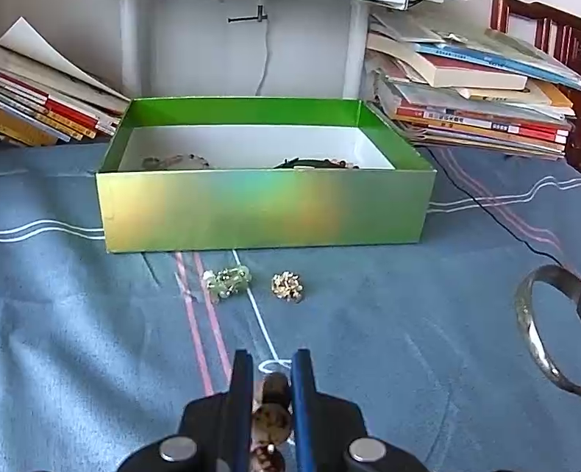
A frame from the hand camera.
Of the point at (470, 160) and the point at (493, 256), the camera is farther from the point at (470, 160).
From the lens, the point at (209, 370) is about 26.5 cm away.
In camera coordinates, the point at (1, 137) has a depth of 49.6 cm.
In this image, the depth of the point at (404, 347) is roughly 29.5 cm.
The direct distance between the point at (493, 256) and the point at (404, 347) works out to 16.4 cm.
